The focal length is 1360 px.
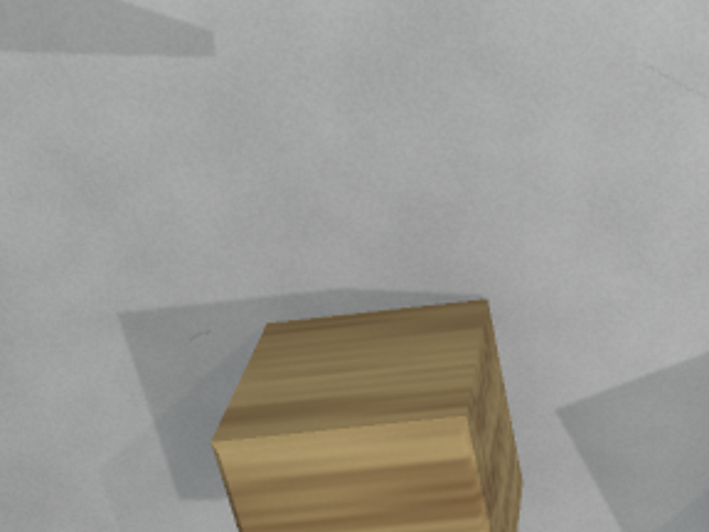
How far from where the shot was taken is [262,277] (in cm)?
26.7

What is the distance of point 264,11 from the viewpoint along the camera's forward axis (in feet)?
0.80

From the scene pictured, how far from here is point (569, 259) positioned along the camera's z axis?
0.833 feet

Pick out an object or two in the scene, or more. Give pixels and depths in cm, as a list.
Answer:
- block [375,471]: 23.0 cm

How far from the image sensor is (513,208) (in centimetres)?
25.1

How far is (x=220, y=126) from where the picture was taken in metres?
0.25

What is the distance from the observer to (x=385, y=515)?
0.23 meters

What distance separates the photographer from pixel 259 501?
0.24 meters
